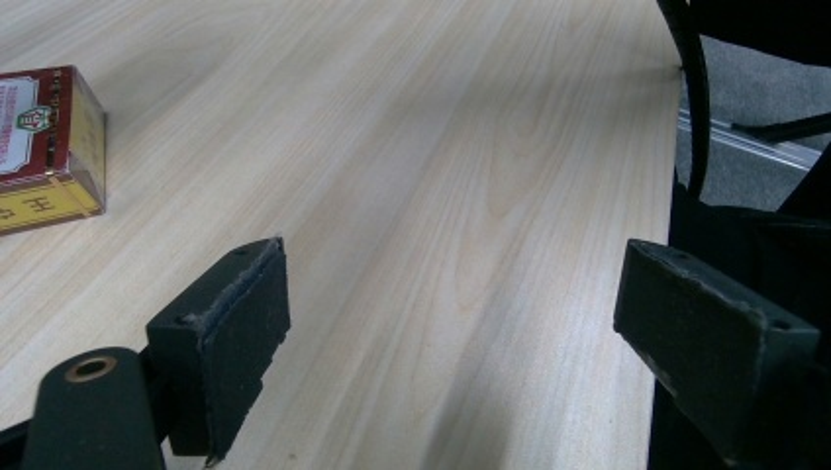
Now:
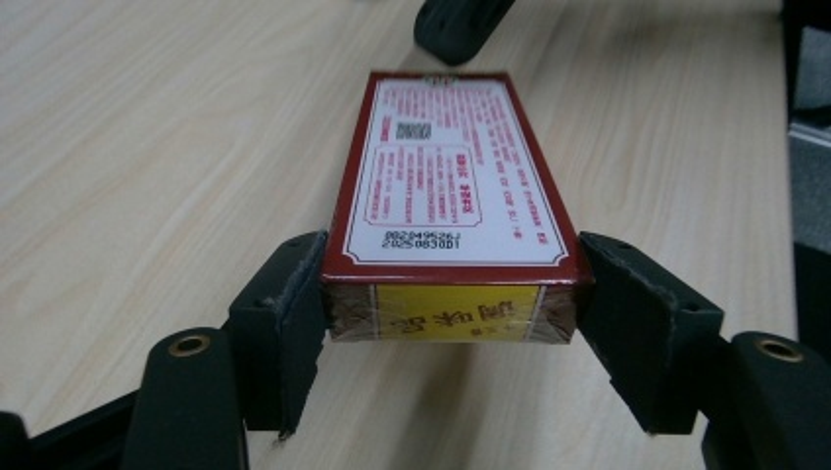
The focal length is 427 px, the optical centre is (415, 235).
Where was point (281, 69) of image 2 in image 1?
[241, 18]
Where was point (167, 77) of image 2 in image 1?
[136, 18]
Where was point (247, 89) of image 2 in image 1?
[209, 32]
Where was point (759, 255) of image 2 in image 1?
[645, 177]
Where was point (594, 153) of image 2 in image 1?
[513, 95]
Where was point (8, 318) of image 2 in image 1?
out of view
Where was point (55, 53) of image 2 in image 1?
out of view
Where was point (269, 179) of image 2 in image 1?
[221, 101]
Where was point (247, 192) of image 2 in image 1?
[201, 111]
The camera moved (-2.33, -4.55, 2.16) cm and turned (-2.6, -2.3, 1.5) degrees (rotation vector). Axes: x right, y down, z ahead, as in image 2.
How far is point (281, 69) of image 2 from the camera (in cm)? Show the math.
In image 1: (241, 18)
Lens distortion: small
Without the rotation = (241, 18) rotated by (2.6, 2.3, -1.5) degrees = (251, 1)
Disparity in y = 1 - 69 = -68 px
Pixels from centre = 1 - 235 = -234 px
Depth = (focal length × move down - pixels from centre × move ahead) / disparity = (427 × (-4.55) - (-234) × 2.16) / (-68) = (-1942.85 - (-505.44)) / (-68) = -1437.41 / (-68) = 21.1 cm
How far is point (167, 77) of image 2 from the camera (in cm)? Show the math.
In image 1: (136, 18)
Lens distortion: small
Without the rotation = (136, 18) rotated by (2.6, 2.3, -1.5) degrees = (148, 6)
Disparity in y = 6 - 77 = -71 px
Pixels from centre = 6 - 235 = -229 px
Depth = (focal length × move down - pixels from centre × move ahead) / disparity = (427 × (-4.55) - (-229) × 2.16) / (-71) = (-1942.85 - (-494.64)) / (-71) = -1448.21 / (-71) = 20.4 cm
